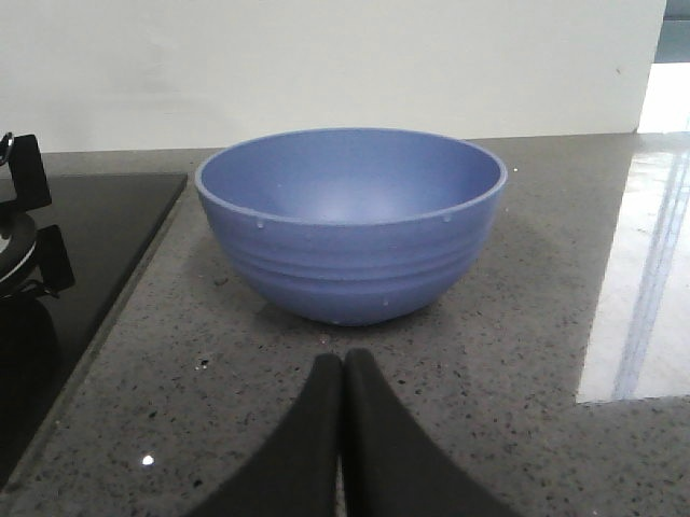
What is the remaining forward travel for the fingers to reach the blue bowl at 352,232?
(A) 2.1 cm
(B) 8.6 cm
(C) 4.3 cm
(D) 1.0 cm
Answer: B
